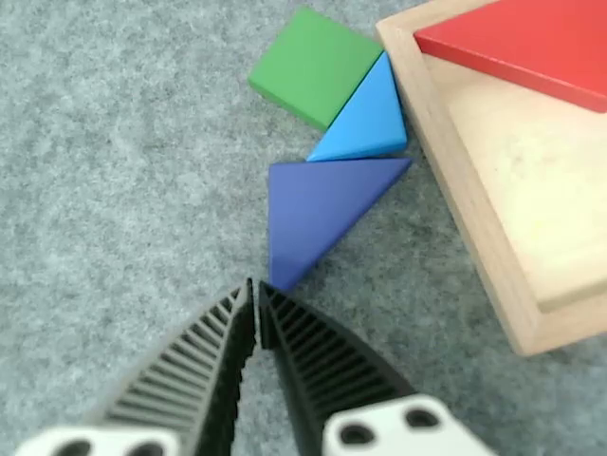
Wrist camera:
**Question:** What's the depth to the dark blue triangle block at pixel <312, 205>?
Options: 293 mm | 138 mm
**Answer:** 138 mm

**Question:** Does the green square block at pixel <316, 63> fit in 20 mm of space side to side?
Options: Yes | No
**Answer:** No

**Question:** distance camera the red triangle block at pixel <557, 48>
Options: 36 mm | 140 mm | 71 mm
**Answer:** 140 mm

